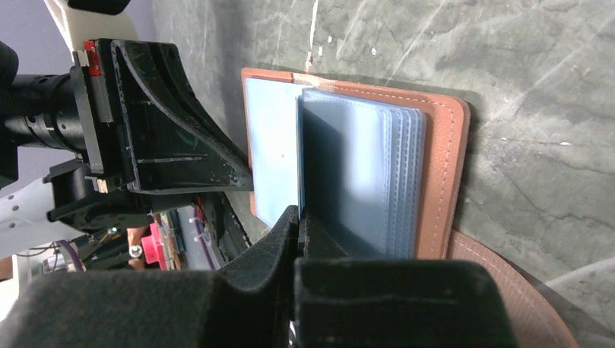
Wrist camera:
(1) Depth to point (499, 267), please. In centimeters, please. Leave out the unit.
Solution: 9.0
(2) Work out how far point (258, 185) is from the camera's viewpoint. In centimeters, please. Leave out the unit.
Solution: 21.7
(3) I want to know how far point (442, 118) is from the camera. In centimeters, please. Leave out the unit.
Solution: 9.4
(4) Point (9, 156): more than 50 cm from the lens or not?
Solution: no
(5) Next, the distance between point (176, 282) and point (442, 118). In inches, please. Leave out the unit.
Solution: 3.3
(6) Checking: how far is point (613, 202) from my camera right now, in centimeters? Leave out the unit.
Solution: 6.6
